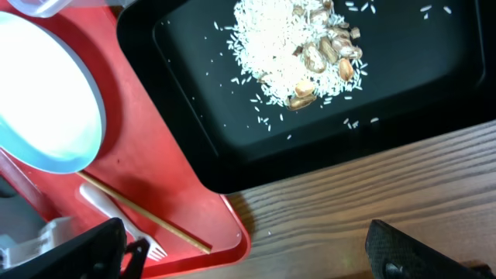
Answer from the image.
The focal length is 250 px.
How far off are the gripper fingertips from the red tray at pixel (140, 165)? A rough figure will do.
Answer: Distance from the claw tips to the red tray at pixel (140, 165) is estimated at 25 centimetres.
